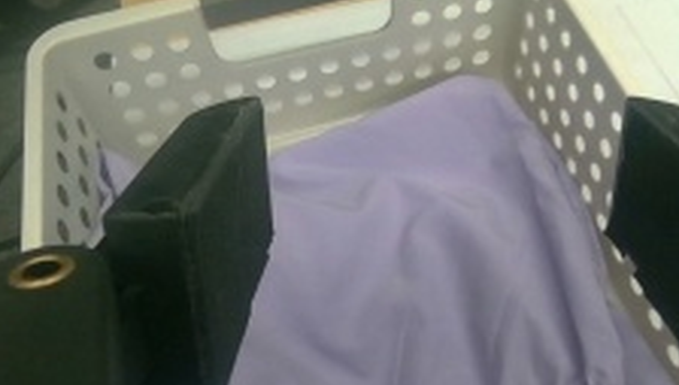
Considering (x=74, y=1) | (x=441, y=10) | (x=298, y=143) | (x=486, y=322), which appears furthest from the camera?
(x=74, y=1)

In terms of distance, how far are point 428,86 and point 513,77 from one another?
0.138 ft

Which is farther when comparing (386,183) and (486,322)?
(386,183)

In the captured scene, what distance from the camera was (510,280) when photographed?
23.4 cm

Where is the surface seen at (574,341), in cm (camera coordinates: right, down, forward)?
(8.1, 5.1, 21.9)

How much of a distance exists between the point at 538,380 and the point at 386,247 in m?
0.075

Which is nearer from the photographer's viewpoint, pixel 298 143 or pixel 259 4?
pixel 259 4

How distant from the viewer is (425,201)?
0.263m

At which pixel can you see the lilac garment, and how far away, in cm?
(434, 328), 23.4 cm

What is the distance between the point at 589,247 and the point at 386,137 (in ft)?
0.334

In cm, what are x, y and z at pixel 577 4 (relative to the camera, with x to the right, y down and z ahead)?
(9.2, -7.3, 24.6)

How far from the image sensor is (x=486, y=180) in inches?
10.88

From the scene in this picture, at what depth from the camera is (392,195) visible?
268mm

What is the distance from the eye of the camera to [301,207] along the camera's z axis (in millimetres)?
266

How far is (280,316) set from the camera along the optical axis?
0.779ft

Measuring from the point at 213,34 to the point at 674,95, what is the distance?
228 millimetres

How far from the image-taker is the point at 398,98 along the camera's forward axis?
1.067 ft

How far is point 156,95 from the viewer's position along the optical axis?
11.61 inches
